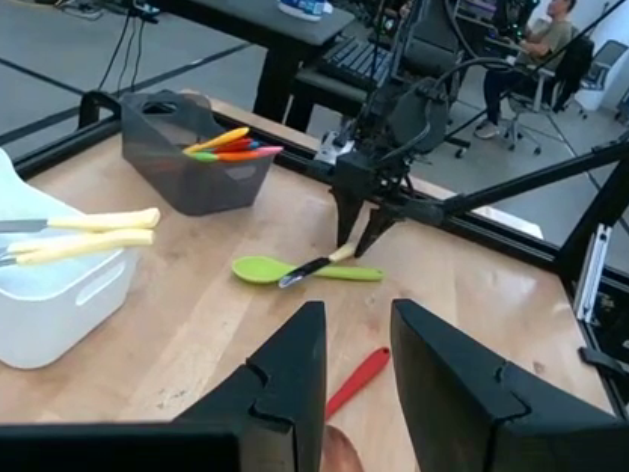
Please say distance from gripper finger tip until the green spoon at (x=260, y=270).
1. 17 inches
2. 12 inches

1

